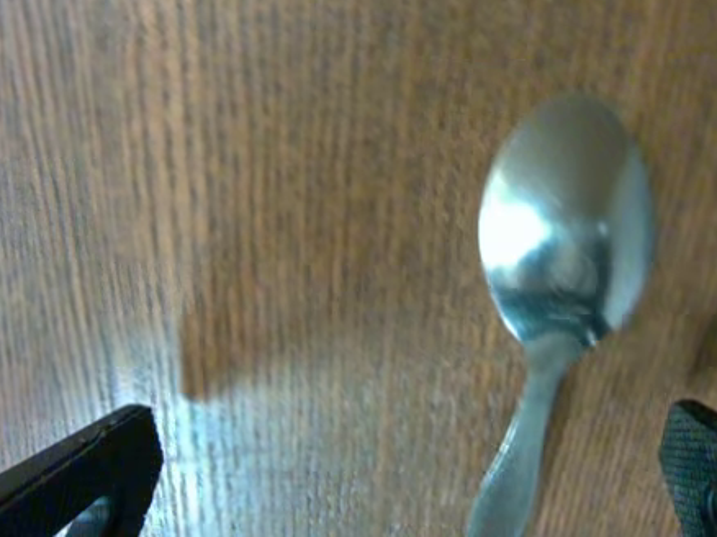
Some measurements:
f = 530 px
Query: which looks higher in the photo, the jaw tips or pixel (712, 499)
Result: The jaw tips
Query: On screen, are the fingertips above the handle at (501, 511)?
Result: Yep
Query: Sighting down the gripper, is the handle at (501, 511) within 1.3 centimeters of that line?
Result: Nope
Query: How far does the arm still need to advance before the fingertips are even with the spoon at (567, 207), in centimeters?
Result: 1.4 centimeters
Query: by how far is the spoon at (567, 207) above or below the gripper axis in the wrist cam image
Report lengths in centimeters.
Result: Up 3.8 centimeters
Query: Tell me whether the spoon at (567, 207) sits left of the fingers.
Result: Nope
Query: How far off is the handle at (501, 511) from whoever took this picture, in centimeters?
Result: 10.9 centimeters
